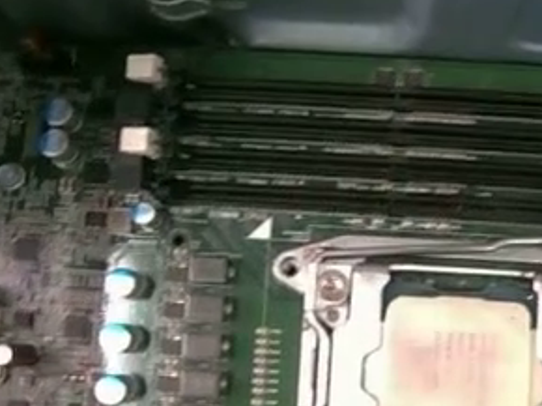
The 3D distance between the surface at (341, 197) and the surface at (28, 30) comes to 95 mm.
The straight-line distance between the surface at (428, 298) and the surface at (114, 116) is 104 mm.
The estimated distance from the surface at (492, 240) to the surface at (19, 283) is 133 mm.
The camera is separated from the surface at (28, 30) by 216 mm.
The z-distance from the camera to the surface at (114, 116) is 224 mm.
